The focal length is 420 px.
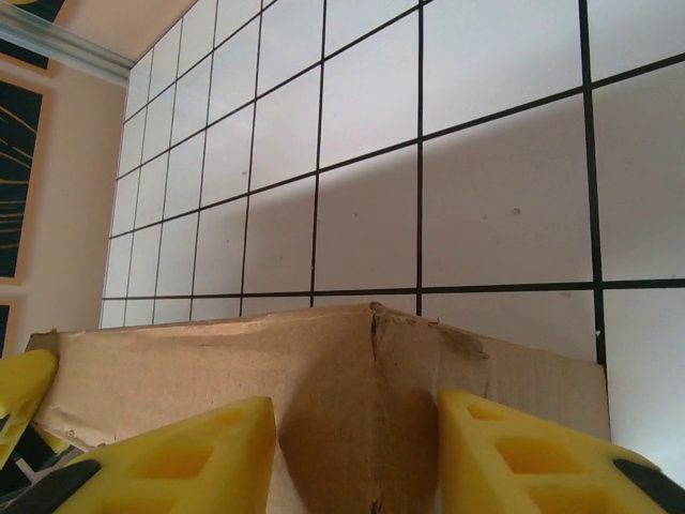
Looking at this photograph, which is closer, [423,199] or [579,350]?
[579,350]

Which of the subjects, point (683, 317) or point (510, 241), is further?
point (510, 241)

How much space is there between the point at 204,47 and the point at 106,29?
0.948ft

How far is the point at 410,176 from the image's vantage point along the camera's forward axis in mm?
282

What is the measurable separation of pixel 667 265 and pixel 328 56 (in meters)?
0.29

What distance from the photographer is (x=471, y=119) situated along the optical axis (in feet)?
0.84

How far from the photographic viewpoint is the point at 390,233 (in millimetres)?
288

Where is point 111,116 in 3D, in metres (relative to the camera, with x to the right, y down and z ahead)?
(-0.420, -0.265, 0.764)

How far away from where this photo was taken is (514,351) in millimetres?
128

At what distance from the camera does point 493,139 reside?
0.24m

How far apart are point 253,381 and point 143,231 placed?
0.56 m

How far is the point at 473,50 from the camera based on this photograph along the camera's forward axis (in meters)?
0.26

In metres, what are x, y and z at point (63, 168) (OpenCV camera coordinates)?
(-0.469, -0.156, 0.705)

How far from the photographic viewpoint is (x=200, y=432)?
0.07 meters

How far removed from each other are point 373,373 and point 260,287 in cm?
31.4

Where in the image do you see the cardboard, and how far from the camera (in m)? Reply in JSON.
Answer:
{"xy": [162, 365], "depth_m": 0.144}

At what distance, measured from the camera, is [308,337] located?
0.306ft

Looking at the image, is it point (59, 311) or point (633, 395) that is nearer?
point (633, 395)
